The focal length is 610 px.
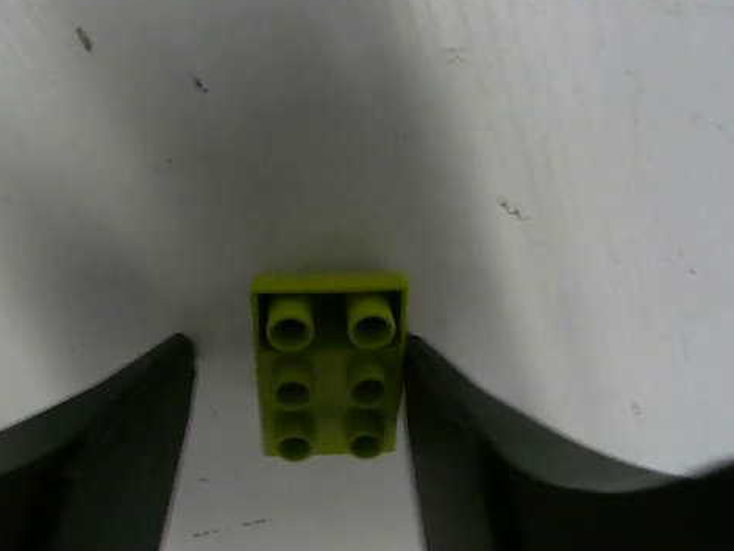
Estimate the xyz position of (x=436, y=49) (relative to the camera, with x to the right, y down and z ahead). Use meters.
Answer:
(0.013, -0.042, 0.116)

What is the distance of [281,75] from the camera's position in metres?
0.115

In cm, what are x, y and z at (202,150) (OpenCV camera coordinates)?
(-3.3, -2.5, 12.1)

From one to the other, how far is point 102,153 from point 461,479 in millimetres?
91

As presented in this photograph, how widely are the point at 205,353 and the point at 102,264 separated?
33 mm

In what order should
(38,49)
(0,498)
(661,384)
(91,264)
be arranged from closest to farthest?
(0,498), (38,49), (91,264), (661,384)

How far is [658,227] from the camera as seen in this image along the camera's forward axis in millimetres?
142

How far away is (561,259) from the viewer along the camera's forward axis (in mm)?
144

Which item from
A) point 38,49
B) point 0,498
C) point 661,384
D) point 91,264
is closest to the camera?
point 0,498

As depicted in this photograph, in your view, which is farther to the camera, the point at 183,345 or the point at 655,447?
the point at 655,447

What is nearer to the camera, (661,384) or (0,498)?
(0,498)

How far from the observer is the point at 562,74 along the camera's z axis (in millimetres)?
121

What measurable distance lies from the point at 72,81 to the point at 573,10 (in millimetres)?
94

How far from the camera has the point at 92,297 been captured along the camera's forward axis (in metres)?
0.136

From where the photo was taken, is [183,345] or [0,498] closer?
[0,498]

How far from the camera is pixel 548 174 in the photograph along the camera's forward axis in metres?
0.132

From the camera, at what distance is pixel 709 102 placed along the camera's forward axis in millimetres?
127

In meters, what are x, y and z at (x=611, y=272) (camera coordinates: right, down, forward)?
(0.057, -0.001, 0.147)

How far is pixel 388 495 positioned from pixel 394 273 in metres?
0.083

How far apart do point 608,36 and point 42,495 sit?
120 mm

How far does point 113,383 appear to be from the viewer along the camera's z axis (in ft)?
0.342

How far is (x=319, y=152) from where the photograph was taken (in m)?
0.124

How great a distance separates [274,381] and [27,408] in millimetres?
73
